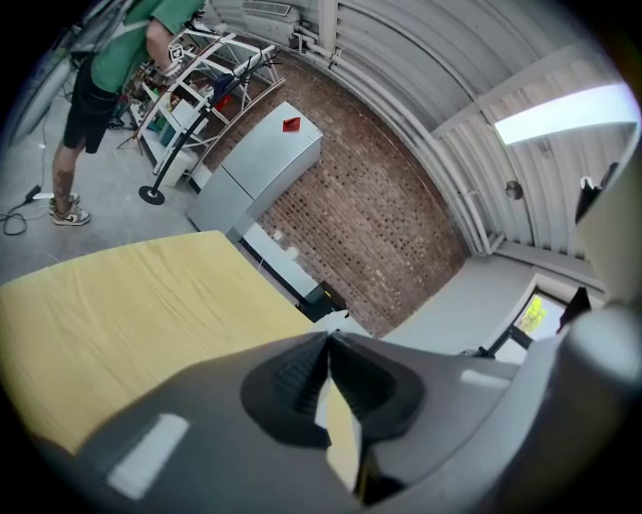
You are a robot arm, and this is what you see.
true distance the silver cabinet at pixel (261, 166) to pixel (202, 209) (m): 0.73
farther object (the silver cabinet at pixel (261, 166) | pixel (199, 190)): pixel (199, 190)
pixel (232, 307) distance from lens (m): 0.29
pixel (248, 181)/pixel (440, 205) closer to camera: pixel (248, 181)
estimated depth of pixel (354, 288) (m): 2.04
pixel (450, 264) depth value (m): 1.98
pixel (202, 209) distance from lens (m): 1.21
